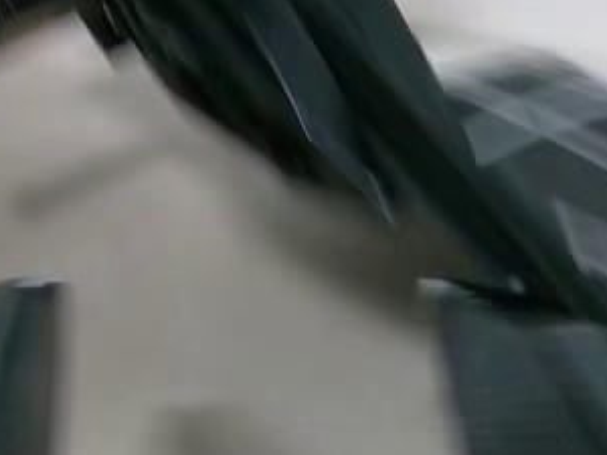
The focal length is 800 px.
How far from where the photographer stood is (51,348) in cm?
8.4

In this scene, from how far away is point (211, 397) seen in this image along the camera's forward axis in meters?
0.174

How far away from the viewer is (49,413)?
82mm

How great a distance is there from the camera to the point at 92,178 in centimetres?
22.5

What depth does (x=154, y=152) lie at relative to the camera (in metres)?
0.231

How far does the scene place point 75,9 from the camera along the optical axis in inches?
6.30
